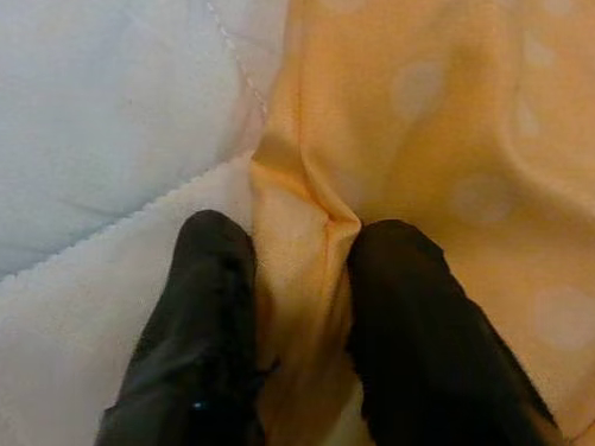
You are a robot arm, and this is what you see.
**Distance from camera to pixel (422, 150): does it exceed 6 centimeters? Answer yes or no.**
Yes

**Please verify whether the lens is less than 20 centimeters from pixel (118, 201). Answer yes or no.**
Yes

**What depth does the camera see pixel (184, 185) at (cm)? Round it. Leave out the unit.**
10

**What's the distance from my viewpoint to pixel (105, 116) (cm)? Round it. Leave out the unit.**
10

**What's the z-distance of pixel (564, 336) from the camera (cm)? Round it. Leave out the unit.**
9

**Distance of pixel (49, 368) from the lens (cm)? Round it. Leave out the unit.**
9

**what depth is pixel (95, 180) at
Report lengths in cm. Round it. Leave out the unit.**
10

